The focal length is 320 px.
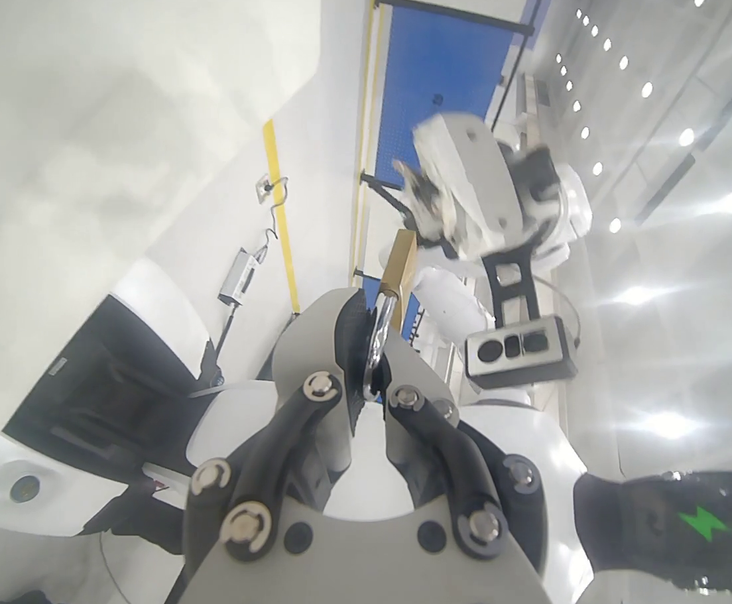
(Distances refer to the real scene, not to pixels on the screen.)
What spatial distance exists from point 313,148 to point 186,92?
6.709ft

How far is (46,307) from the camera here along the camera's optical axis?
235 millimetres

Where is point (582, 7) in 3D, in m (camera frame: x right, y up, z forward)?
(4.447, 6.096, 6.122)

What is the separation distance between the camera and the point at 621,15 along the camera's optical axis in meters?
5.60

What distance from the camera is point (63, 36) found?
18.9 centimetres

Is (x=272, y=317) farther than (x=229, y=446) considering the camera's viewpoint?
Yes

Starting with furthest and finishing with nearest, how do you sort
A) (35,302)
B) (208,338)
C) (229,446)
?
(208,338) → (229,446) → (35,302)

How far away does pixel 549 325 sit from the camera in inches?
7.70

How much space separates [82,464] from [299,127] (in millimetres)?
1866

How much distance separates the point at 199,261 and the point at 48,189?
1.25 metres

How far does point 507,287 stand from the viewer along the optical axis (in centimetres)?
25.5

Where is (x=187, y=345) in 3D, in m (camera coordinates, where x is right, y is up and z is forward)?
(-0.501, -0.121, 0.887)

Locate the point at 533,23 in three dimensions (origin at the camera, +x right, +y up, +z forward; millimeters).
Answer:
(1193, 1995, 2191)

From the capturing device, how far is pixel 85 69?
21.1 cm

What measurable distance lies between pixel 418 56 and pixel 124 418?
3.09 metres

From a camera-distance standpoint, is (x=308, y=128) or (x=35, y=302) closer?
(x=35, y=302)

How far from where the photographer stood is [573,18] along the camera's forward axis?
20.731 ft

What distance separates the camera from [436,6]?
230.3cm

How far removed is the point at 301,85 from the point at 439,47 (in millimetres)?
2640

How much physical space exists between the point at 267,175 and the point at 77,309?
160.3 cm

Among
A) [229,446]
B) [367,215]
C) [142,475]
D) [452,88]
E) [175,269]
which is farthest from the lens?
[367,215]

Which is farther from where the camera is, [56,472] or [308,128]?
[308,128]

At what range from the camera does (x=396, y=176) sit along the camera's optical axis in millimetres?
3435
